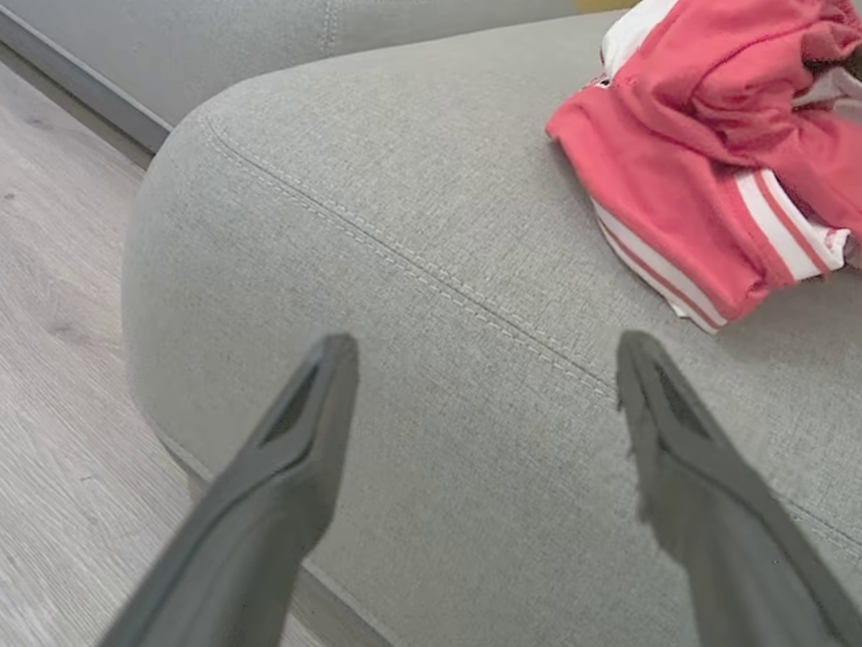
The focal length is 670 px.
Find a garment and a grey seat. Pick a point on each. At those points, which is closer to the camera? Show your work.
Garment: pixel (740, 169), depth ~ 30.1 cm
Grey seat: pixel (361, 207), depth ~ 34.0 cm
Compare the depths: 30.1 < 34.0
Closer to the camera: garment
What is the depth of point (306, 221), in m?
0.34
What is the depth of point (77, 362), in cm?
61.4
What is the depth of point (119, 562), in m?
0.48
